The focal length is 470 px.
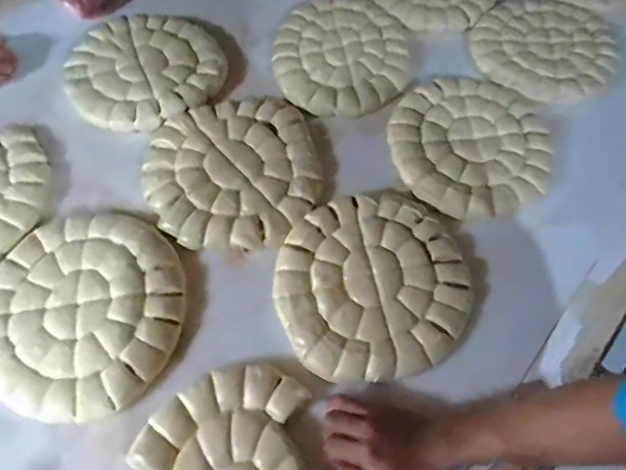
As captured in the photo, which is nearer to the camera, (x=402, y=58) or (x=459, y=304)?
(x=459, y=304)

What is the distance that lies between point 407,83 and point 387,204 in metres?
0.271

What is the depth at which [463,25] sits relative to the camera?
907 millimetres

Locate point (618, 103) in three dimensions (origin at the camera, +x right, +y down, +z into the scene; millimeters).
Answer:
(655, -281, 997)

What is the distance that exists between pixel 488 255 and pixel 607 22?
0.606 meters

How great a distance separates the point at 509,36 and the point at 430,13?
155mm

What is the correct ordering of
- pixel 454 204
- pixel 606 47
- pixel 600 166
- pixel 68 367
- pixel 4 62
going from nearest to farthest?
pixel 68 367, pixel 454 204, pixel 4 62, pixel 606 47, pixel 600 166

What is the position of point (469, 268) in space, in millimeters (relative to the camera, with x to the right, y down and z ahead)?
(222, 48, 661)

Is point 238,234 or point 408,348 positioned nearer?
point 408,348

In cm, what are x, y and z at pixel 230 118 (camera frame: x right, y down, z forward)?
(-13.3, -18.9, 76.2)

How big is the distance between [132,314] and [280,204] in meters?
0.250

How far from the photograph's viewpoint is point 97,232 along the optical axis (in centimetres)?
65.9

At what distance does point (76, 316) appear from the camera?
0.596 metres

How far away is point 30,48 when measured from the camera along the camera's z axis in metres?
0.858

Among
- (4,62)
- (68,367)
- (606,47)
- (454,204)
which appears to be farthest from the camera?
(606,47)

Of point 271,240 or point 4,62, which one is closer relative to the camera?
point 271,240

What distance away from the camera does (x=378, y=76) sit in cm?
82.0

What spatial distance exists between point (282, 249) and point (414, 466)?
31.3cm

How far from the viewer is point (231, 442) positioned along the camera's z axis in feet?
1.755

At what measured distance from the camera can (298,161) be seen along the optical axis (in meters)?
0.726

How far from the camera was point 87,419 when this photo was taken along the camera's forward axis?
21.44 inches

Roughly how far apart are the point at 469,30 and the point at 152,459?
898 millimetres

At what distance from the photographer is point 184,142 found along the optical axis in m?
0.739
